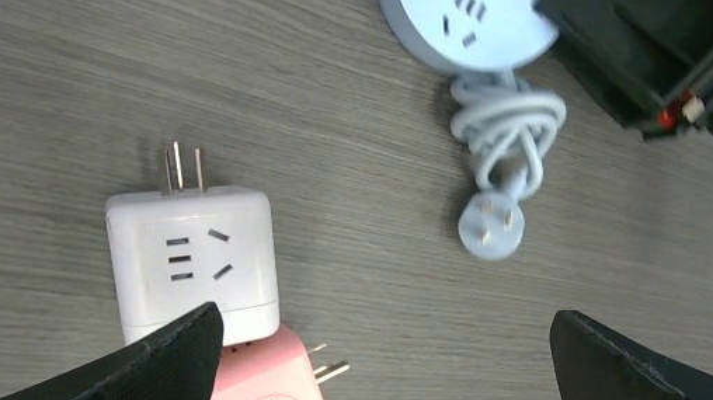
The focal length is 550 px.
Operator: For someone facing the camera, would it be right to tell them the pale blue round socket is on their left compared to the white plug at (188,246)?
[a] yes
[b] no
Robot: [a]
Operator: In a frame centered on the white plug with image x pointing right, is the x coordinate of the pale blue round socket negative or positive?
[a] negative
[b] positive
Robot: [b]
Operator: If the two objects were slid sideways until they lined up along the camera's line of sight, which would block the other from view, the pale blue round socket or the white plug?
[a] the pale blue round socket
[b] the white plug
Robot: [b]
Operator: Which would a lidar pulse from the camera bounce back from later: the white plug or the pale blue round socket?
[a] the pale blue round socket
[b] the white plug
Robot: [a]
